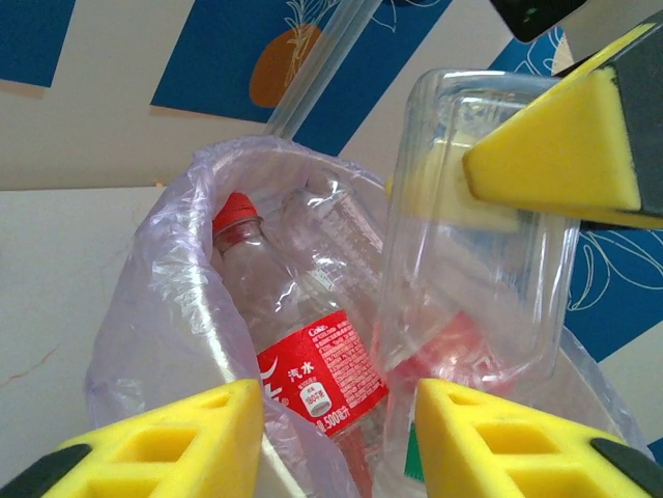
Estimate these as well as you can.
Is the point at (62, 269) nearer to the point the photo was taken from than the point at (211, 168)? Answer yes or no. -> No
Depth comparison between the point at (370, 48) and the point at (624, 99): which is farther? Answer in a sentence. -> The point at (370, 48) is farther.
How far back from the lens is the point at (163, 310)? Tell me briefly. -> Depth: 5 in.
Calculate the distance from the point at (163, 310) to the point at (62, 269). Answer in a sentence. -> I get 16 in.
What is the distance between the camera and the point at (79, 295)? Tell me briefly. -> 17 in from the camera.
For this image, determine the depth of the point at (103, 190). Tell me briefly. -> Maybe 22 in.
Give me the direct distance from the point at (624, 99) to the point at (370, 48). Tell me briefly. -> Just about 26 in.
